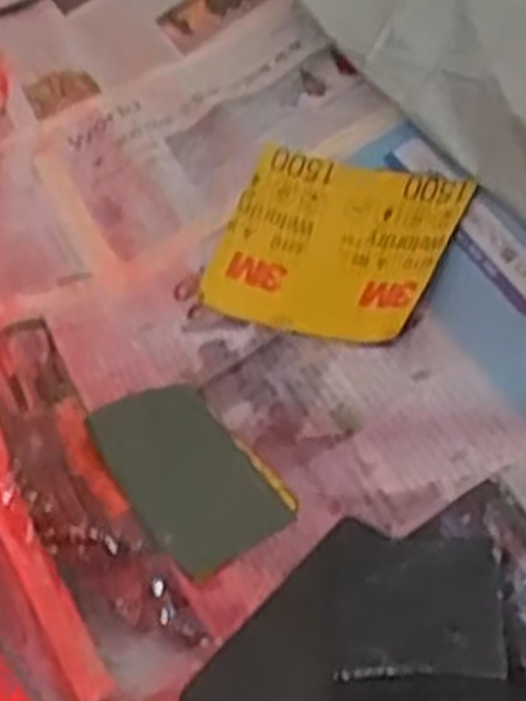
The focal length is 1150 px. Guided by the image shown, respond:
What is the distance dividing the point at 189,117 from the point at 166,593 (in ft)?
1.216

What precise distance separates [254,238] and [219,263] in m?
0.026

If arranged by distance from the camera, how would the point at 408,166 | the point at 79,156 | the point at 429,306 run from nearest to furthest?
the point at 429,306, the point at 408,166, the point at 79,156

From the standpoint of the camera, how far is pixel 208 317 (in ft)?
2.217

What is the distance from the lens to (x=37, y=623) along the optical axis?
0.566 m

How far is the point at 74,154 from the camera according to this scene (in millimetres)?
829

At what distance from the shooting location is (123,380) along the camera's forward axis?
65.8 centimetres

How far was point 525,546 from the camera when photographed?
0.540 m

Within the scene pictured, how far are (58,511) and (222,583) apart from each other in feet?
0.323

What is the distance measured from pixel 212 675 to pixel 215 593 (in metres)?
0.058

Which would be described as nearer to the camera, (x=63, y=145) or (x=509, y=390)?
(x=509, y=390)

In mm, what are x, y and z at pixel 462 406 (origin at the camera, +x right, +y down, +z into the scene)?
(102, 29, 586)

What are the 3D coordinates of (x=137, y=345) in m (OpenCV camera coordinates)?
(-0.072, -0.003, 0.665)

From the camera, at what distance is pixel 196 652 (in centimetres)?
55.7

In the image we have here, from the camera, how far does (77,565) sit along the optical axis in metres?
0.590

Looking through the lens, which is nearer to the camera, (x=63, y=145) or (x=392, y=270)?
(x=392, y=270)

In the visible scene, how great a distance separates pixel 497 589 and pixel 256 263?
0.826ft

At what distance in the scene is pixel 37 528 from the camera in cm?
60.3

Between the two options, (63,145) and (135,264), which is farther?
(63,145)

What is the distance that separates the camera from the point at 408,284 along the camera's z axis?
2.100ft

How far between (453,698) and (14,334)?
1.103 feet

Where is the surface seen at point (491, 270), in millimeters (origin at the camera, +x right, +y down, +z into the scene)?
(127, -44, 636)

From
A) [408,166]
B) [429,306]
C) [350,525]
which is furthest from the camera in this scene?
[408,166]
